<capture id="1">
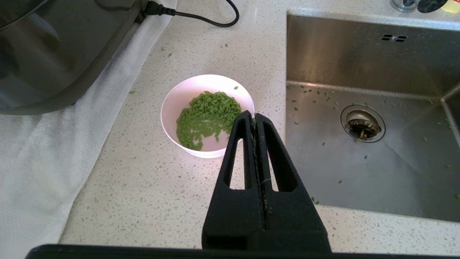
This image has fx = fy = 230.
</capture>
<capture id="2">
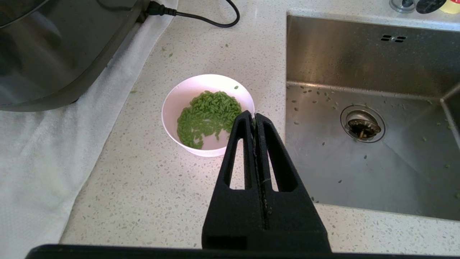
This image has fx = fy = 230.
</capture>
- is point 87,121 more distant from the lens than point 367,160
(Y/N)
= N
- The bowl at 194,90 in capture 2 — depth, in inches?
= 13.0
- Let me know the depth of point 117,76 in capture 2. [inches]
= 14.9
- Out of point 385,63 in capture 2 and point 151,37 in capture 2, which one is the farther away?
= point 385,63 in capture 2
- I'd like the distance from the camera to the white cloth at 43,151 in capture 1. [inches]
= 12.2
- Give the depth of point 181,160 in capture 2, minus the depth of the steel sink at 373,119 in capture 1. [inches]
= -11.6
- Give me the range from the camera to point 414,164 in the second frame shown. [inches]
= 21.8
